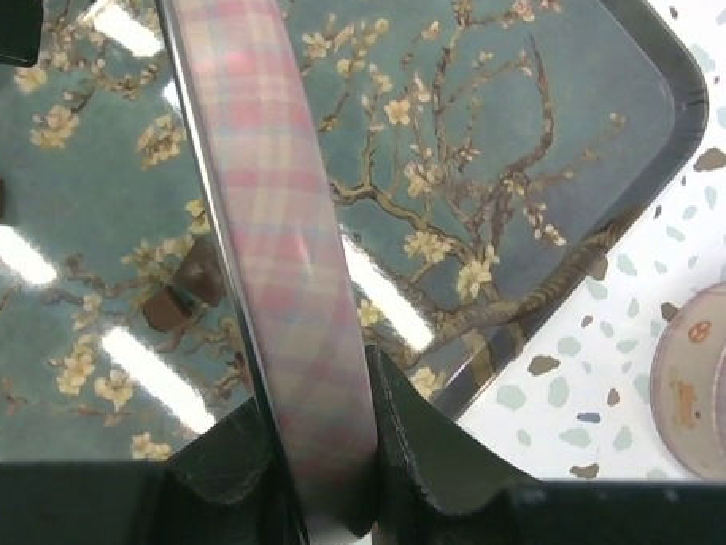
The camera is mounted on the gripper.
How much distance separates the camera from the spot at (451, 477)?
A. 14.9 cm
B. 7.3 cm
B

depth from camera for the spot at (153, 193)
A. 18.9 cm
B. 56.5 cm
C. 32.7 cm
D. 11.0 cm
C

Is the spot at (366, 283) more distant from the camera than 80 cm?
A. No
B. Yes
A

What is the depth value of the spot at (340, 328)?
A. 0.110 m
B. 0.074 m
B

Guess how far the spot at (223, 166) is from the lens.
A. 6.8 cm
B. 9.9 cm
A

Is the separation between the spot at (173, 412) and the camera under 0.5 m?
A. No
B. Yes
B

